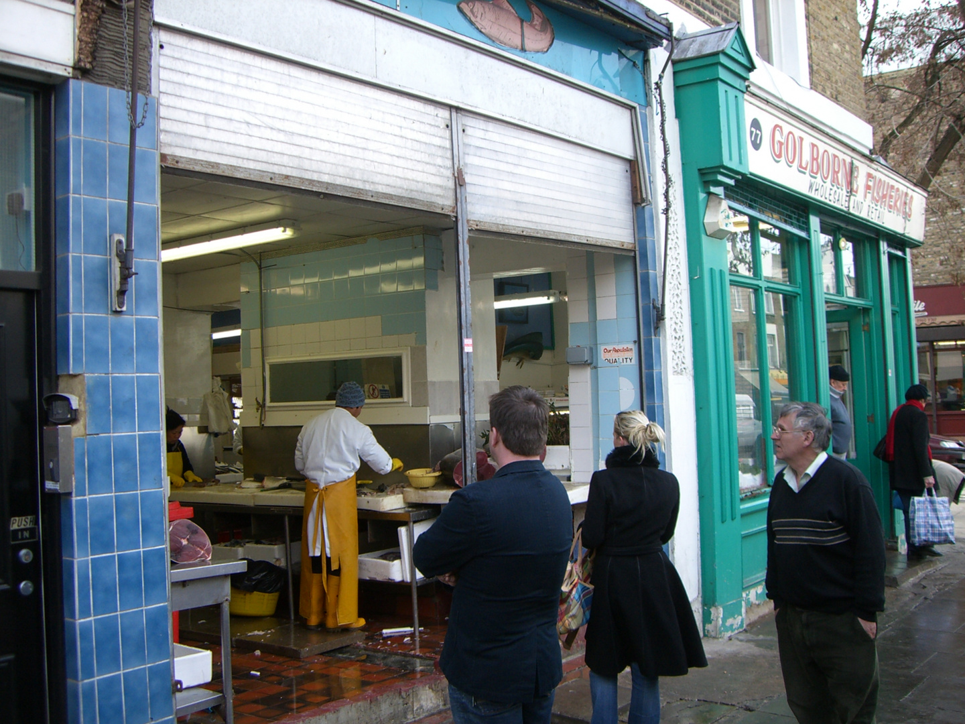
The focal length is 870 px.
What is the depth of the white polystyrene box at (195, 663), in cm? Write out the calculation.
Opposite edges: (182, 644), (182, 689)
True size: about 19.8 cm
Size in pixels = 689 - 644 = 45 px
Distance from the camera = focal length * true size / size in pixels = 870 * 19.8 / 45 = 382.8 cm
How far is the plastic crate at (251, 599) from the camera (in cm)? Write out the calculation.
Opposite edges: (229, 600), (276, 606)
True size: about 36.4 cm
Size in pixels = sqrt((276 - 229)^2 + (606 - 600)^2) = 47 px
Distance from the camera = focal length * true size / size in pixels = 870 * 36.4 / 47 = 673.8 cm
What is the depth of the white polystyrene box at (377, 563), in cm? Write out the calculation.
Opposite edges: (358, 565), (401, 565)
True size: about 31.7 cm
Size in pixels = 401 - 358 = 43 px
Distance from the camera = focal length * true size / size in pixels = 870 * 31.7 / 43 = 641.4 cm
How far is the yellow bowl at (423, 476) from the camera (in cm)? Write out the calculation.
Opposite edges: (404, 473), (442, 473)
True size: about 28.4 cm
Size in pixels = 442 - 404 = 38 px
Distance from the camera = focal length * true size / size in pixels = 870 * 28.4 / 38 = 650.2 cm
